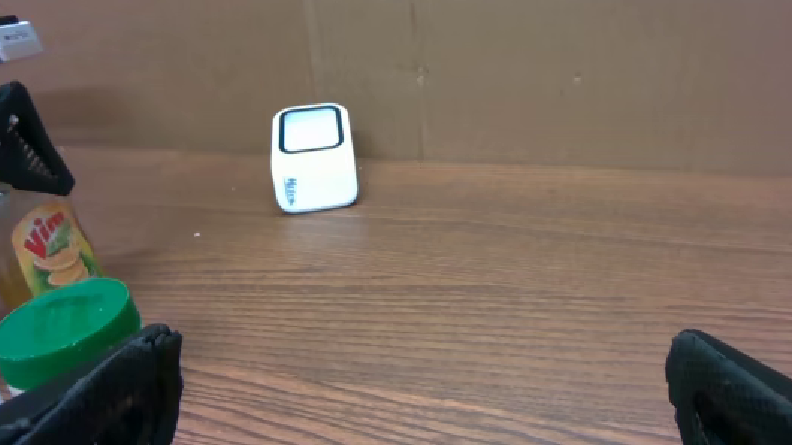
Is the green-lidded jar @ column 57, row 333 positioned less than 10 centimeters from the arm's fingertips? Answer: nope
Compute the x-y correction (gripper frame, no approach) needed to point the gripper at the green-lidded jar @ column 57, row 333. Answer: left by 20.5 centimeters, down by 11.5 centimeters
